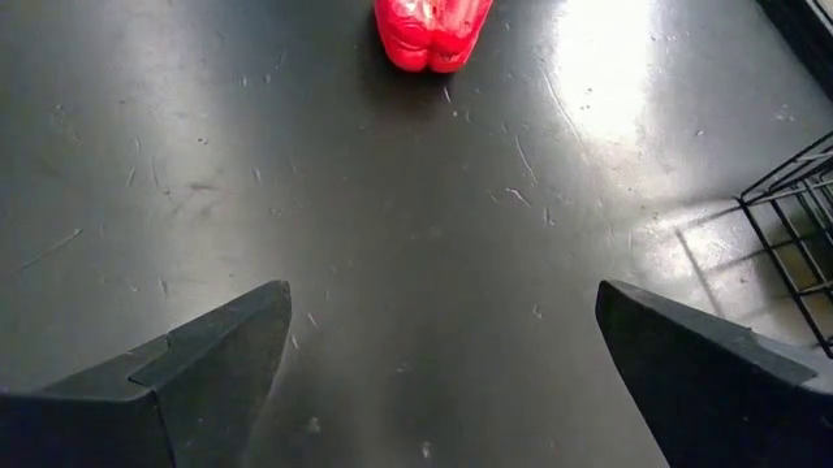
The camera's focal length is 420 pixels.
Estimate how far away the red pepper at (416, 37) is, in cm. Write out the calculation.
Real size ≈ 4.8 cm
Endpoints: (380, 37), (478, 37)
Apparent size = 478 - 380 = 98 px
Depth = focal length × real size / apparent size = 420 × 4.8 / 98 = 20.6 cm
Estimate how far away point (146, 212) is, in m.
0.174
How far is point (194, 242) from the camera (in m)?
0.174
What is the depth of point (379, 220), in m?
0.197
